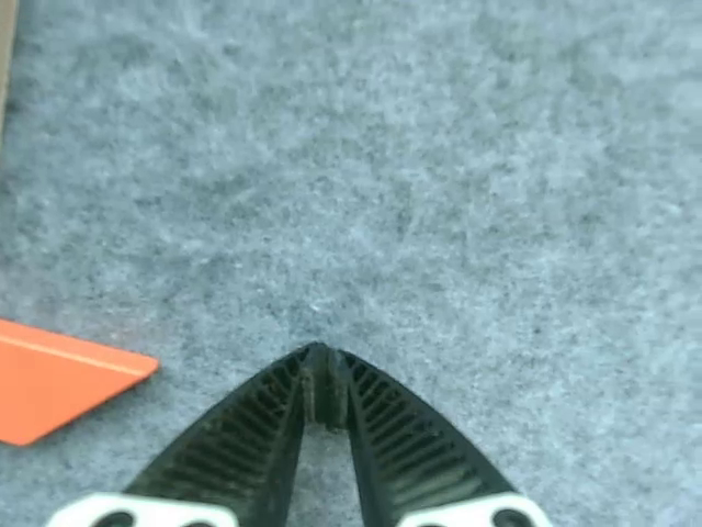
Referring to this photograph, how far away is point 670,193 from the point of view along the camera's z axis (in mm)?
109

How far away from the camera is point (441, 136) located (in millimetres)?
108

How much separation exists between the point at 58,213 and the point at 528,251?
0.106 metres

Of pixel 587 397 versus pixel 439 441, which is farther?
pixel 587 397

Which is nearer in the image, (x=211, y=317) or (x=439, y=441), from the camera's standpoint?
(x=439, y=441)

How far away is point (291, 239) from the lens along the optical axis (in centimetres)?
11.2

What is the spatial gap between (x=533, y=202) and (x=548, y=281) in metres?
0.019

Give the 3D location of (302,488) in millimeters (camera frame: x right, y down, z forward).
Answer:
(-15, 55, 122)

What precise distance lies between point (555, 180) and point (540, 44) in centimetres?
2.9

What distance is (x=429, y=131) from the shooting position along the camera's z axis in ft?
0.352

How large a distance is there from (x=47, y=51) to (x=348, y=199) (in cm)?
7.0

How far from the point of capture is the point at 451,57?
0.105m

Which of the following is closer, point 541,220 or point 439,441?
point 439,441

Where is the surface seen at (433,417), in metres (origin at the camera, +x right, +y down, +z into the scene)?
(0.013, 0.029, 0.094)

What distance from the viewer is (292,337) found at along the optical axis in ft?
0.381

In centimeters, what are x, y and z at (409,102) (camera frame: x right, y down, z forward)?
(1.0, -3.5, 10.6)

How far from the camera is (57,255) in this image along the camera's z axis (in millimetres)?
112

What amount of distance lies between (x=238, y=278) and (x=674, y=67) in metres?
0.105

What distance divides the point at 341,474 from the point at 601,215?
8.6cm

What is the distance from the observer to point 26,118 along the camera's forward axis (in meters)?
0.107

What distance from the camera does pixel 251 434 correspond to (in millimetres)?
90
